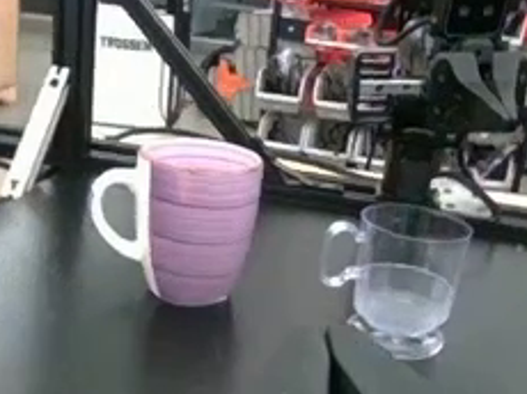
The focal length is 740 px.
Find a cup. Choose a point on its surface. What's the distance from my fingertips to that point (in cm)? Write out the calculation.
Where the fingertips would meet: at (321, 353), depth ≈ 10.9 cm
Cup: at (191, 182), depth ≈ 49.1 cm
Forward = object depth − fingertip depth = 49.1 − 10.9 = 38.2 cm
Right of the fingertips ≈ -4.9 cm
Down from the fingertips ≈ -4.8 cm
Distance = √(forward² + right² + down²) = √(38.2² + (-4.9)² + (-4.8)²) = 38.8 cm
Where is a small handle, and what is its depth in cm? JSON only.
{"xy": [120, 177], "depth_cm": 51.6}
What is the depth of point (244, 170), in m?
0.505
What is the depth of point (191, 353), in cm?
46.4
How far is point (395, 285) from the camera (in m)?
0.478
